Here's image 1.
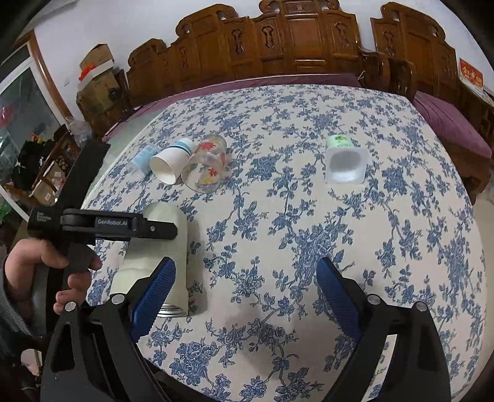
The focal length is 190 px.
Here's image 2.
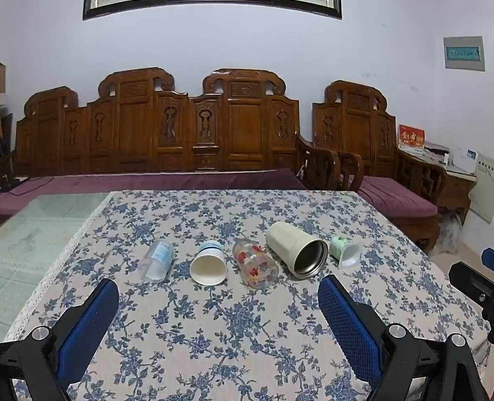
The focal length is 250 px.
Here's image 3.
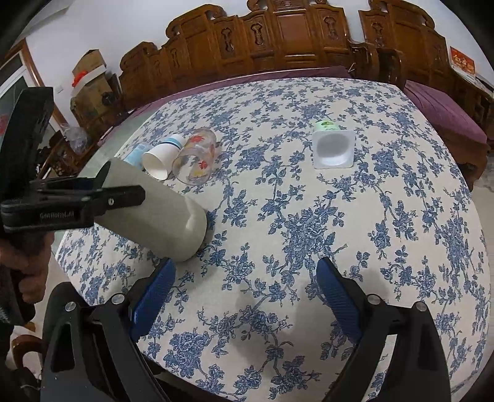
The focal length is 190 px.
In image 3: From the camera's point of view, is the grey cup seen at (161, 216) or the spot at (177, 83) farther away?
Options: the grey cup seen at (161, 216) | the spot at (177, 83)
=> the spot at (177, 83)
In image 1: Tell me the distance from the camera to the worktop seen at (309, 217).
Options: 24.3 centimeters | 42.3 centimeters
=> 24.3 centimeters
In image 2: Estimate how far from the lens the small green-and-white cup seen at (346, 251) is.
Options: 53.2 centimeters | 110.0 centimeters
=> 53.2 centimeters
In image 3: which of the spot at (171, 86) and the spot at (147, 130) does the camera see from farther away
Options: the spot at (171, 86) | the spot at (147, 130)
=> the spot at (171, 86)
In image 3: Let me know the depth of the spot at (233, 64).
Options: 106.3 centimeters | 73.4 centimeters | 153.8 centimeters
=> 106.3 centimeters
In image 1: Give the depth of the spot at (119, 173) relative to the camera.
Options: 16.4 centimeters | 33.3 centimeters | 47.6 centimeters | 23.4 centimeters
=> 47.6 centimeters
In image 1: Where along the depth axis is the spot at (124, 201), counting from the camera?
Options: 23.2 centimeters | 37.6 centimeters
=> 37.6 centimeters
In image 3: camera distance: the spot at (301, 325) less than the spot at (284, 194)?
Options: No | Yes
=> Yes
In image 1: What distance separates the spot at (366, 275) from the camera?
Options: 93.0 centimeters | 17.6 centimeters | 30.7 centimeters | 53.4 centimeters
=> 17.6 centimeters
